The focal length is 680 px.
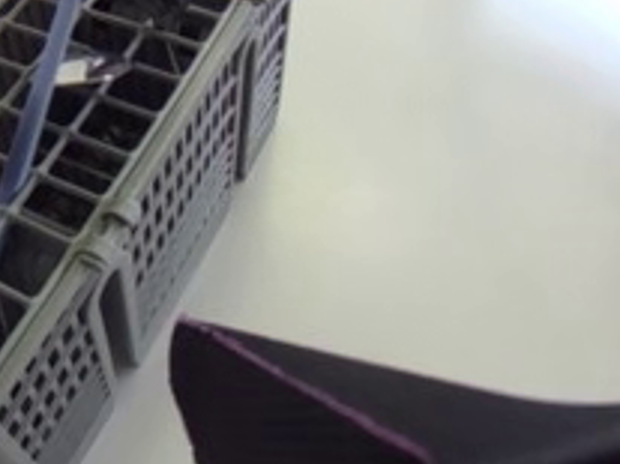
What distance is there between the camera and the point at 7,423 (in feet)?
0.499

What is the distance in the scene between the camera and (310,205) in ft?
1.012

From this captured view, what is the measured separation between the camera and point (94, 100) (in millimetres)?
176

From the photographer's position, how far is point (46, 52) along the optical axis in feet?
0.554

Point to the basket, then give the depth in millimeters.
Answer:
[7, 100], 168 millimeters

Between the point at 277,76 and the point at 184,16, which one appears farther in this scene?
the point at 277,76

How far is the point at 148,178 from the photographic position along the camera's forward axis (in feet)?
0.555

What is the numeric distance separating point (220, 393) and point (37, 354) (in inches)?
3.16

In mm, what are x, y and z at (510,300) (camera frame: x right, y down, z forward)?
(93, 31, 299)

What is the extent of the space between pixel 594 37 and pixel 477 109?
126 mm

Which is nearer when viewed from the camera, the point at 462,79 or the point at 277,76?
the point at 277,76

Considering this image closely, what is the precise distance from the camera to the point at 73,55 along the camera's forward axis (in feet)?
0.590

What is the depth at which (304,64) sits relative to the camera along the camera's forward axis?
35.5 centimetres

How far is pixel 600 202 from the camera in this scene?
1.106ft

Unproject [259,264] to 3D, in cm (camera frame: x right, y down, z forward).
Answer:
(-2.1, 1.4, 28.9)

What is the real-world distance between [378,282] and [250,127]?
0.087 m

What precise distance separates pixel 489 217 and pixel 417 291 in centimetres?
5.7

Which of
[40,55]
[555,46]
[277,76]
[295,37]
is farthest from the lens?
[555,46]
